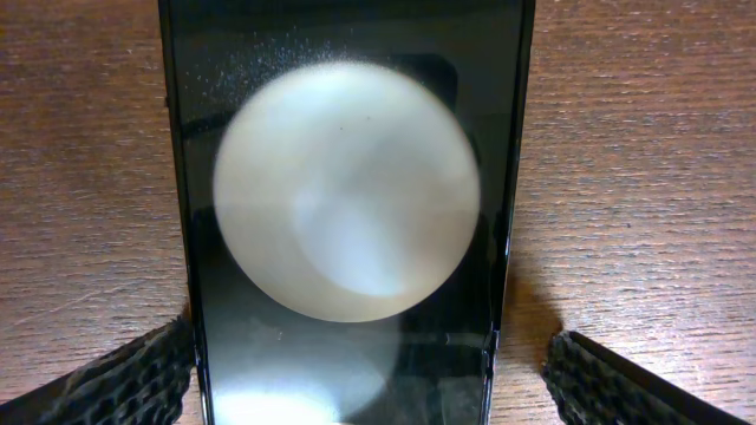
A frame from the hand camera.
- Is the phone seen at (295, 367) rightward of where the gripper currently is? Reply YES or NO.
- NO
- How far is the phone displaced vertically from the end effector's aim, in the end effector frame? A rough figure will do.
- Nudge it 6mm down.
